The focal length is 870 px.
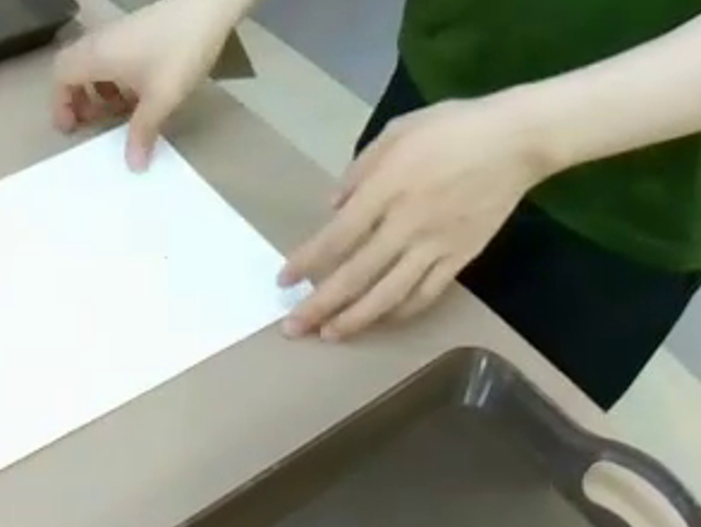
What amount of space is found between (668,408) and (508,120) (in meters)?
1.426

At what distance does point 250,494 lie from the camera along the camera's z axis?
0.409 meters

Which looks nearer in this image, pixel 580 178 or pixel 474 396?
pixel 474 396

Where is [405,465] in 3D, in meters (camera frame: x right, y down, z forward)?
(0.031, 0.108, 0.459)

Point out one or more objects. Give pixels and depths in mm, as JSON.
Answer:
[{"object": "documents", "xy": [27, 310], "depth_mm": 497}]

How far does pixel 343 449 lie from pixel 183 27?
0.282 m

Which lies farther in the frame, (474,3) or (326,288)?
(474,3)

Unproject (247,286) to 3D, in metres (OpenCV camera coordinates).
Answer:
(-0.064, 0.014, 0.538)

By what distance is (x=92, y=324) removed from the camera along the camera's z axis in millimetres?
498

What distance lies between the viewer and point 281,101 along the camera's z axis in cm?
222.0

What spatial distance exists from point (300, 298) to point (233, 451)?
0.119 meters

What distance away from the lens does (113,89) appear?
0.616m

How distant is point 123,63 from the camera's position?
1.811ft

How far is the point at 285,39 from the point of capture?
2444mm

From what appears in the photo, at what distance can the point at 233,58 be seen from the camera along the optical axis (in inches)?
91.96

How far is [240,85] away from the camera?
2.249 meters

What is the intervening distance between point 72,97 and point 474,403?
13.83 inches

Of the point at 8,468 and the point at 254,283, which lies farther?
the point at 254,283
